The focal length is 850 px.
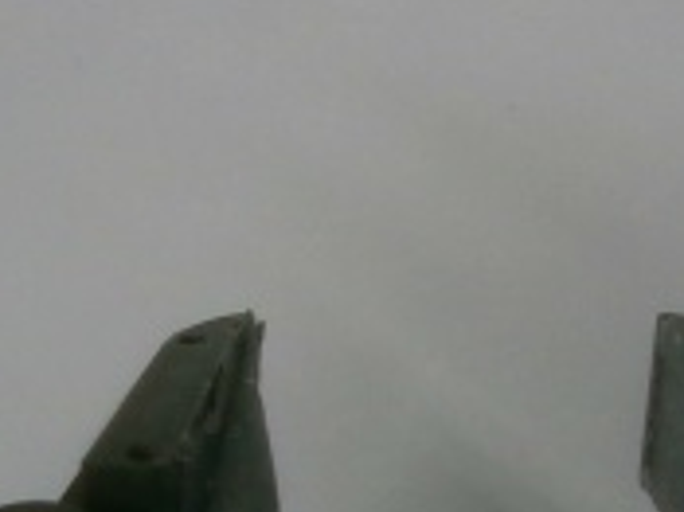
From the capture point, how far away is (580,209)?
175 mm

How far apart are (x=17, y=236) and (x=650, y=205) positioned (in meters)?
0.13

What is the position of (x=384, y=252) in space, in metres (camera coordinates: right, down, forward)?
(0.009, -0.001, 0.176)

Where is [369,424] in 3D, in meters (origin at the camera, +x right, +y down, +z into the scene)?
(0.005, 0.032, 0.160)

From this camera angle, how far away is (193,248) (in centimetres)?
18.1

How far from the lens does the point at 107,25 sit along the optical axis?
208 millimetres

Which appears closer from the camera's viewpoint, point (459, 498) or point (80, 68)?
point (459, 498)

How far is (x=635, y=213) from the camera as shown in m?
0.17

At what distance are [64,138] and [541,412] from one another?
0.12m

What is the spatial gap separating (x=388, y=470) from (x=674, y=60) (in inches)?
4.36

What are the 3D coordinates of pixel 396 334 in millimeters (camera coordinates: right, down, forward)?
(11, 16, 168)

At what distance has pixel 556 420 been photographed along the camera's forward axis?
6.17 inches

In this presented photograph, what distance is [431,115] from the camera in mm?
188

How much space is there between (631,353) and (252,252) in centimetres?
7.9

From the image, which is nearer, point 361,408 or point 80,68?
point 361,408

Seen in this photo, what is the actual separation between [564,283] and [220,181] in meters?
0.08

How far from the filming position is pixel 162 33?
205 mm

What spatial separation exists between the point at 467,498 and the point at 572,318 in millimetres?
41

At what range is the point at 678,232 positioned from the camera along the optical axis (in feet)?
0.56

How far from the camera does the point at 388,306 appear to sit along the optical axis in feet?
0.56
